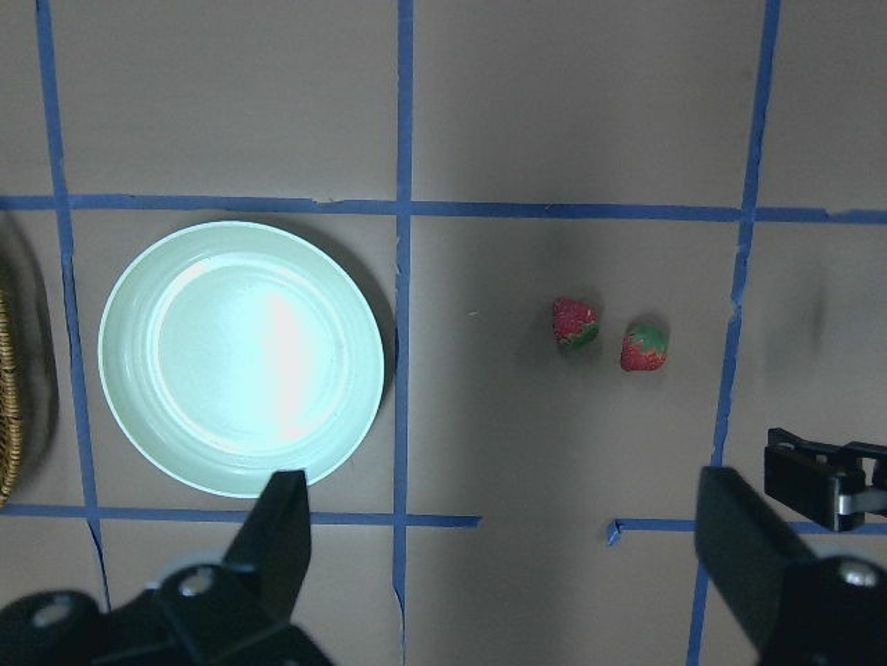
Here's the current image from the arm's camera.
Centering the tool tip on the plate at column 241, row 361 calls for a sideways translation of 17.2 centimeters left.
The axial distance from the jaws to the plate at column 241, row 361 is 30.2 centimeters.
